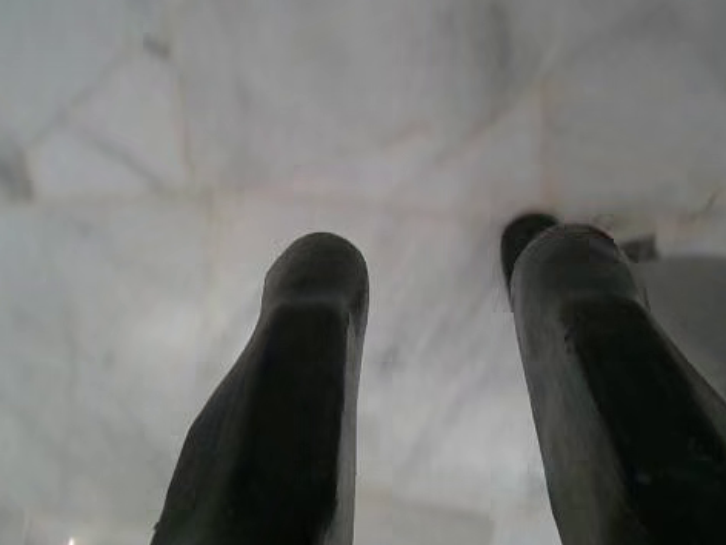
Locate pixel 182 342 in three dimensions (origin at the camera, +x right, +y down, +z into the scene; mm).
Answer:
(-198, 77, 700)

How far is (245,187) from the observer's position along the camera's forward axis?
0.655 meters

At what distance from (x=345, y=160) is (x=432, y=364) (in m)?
0.227

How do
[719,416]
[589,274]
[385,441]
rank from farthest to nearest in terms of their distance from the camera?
1. [385,441]
2. [589,274]
3. [719,416]

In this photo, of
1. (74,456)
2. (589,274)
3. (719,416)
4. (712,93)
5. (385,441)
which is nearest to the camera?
(719,416)

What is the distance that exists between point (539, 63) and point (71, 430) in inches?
26.07

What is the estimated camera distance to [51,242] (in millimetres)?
717

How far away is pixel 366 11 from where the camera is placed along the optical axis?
600 mm

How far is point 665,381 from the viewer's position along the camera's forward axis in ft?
0.206

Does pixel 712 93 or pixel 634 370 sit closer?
pixel 634 370

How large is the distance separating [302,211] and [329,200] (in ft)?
0.105

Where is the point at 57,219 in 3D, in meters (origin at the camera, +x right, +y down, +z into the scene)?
(-0.343, -0.060, 0.711)

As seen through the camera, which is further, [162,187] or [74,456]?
[74,456]

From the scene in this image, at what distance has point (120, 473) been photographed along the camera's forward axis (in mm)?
747

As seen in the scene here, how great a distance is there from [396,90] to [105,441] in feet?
1.704

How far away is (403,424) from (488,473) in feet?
0.332

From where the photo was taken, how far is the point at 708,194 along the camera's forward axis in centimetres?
56.5

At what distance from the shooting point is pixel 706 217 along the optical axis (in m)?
0.569

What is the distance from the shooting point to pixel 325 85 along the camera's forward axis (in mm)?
620

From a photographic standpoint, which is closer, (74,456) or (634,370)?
(634,370)

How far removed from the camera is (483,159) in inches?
23.63

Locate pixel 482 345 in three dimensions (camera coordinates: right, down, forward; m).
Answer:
(0.122, 0.074, 0.629)

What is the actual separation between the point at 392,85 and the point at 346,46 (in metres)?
0.061
